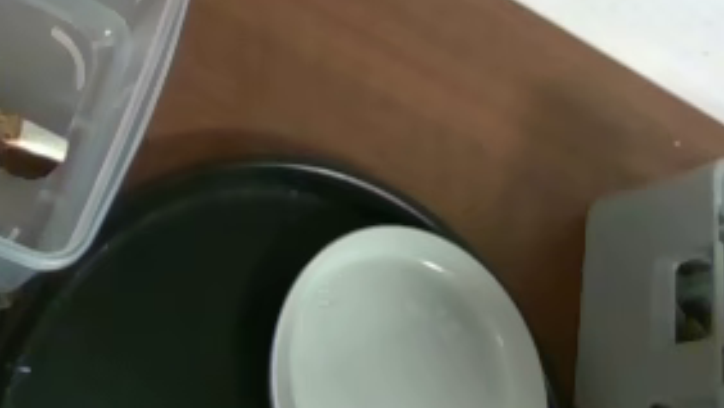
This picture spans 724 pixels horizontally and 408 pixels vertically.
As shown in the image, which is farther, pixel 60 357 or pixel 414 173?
pixel 414 173

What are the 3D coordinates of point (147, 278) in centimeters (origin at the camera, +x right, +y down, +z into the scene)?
(-11.6, 4.0, 44.2)

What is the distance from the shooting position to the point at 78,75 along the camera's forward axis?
0.450 m

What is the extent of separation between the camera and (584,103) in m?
0.693

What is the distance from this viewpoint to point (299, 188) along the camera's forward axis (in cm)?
50.5

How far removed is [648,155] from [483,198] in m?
0.190

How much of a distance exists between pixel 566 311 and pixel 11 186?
38.8cm

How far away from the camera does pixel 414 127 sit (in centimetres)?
58.7

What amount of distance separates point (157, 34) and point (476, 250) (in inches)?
11.47

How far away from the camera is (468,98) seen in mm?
625

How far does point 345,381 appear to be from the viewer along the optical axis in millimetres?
490

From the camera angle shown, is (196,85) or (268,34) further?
(268,34)

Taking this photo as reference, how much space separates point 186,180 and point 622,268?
31.6 cm

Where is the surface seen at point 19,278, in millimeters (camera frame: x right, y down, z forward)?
(-157, 34, 366)

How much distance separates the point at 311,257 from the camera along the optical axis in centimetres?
50.2

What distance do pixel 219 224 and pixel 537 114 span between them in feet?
0.966

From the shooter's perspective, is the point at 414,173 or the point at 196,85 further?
the point at 414,173

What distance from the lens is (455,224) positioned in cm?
58.0

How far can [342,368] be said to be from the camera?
491mm

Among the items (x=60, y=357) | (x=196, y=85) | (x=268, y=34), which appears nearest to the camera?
(x=60, y=357)

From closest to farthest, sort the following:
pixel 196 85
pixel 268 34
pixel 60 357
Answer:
pixel 60 357 → pixel 196 85 → pixel 268 34

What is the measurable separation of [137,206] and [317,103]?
0.154m

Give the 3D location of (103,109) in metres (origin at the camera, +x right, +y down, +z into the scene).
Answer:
(-0.135, -0.050, 0.420)
